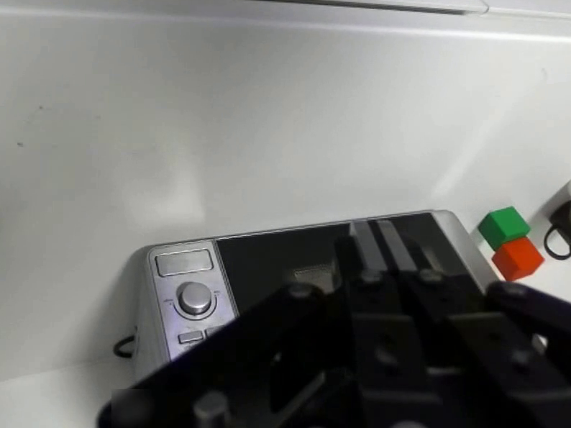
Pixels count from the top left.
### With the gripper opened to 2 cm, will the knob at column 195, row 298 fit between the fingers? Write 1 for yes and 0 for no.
0

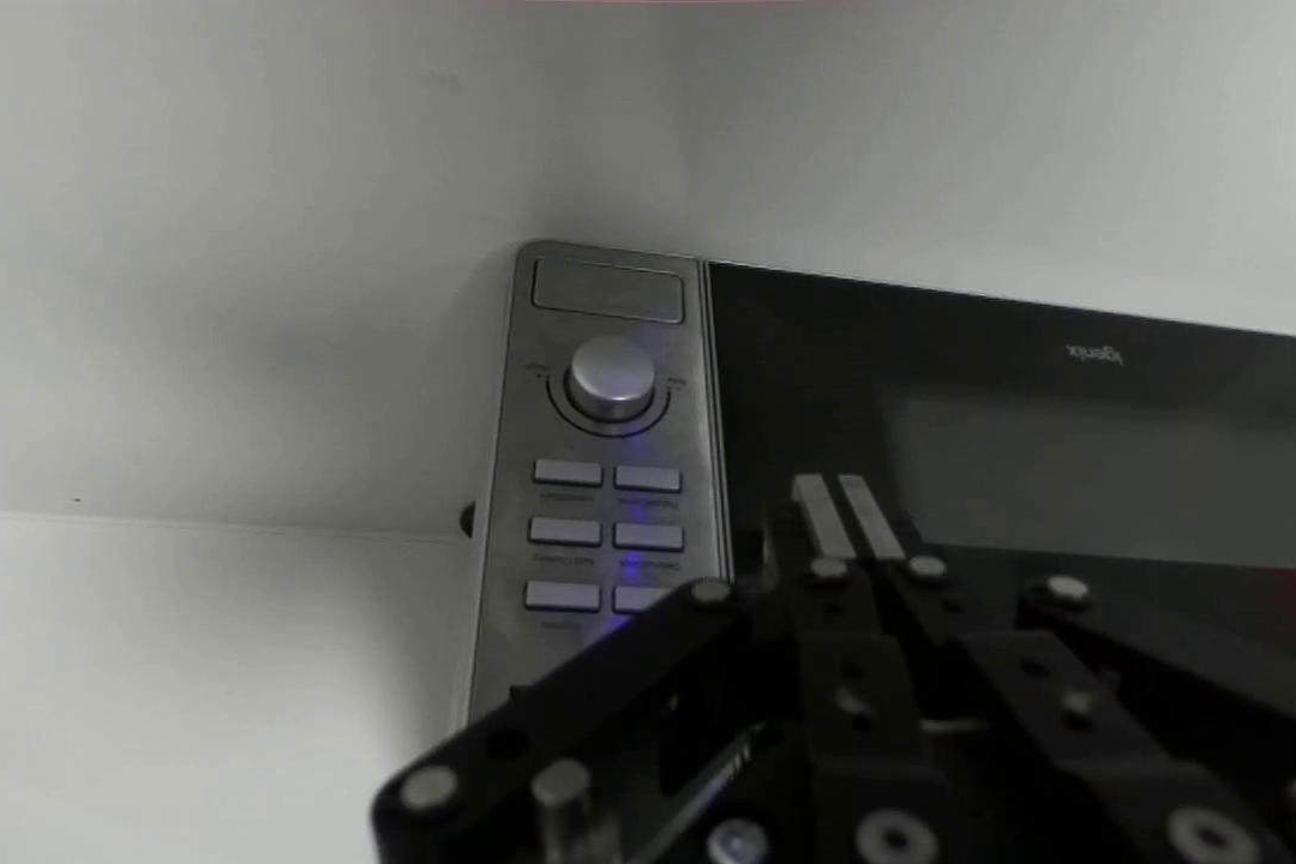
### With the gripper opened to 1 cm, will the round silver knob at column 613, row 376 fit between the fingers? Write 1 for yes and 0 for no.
0

